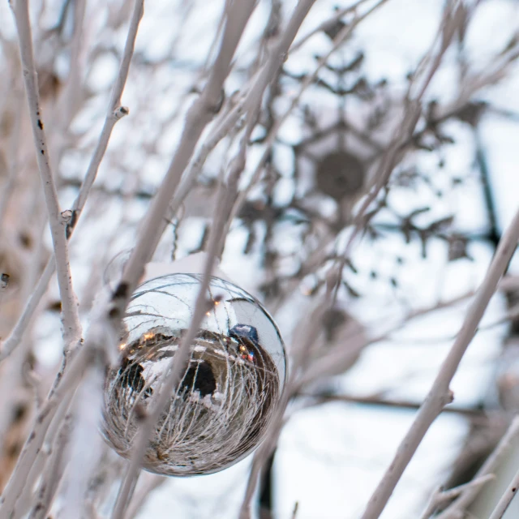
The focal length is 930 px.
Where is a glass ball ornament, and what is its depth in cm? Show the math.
Location: (208, 380)
Opposite edges: (172, 474), (219, 278)
Span in pixels = √((219 − 172)² + (474 − 278)²) = 202 px
Actual span ≈ 8.0 cm
Distance = focal length × actual span ÷ span in pixels = 930 × 8.0 ÷ 202 = 36.8 cm
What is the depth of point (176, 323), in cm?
36.7
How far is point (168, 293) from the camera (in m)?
0.38
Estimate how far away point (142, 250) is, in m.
0.30
